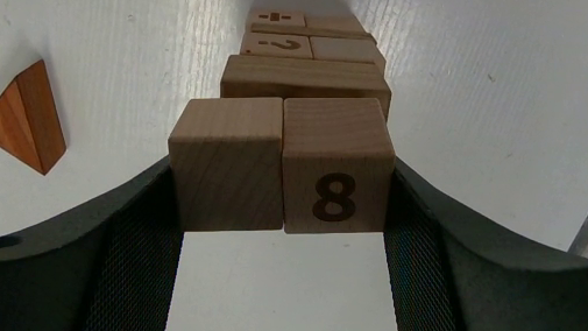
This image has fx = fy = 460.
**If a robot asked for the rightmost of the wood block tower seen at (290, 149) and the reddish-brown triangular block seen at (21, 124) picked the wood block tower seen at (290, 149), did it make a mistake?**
No.

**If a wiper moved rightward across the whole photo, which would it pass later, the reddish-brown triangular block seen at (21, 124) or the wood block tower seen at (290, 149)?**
The wood block tower.

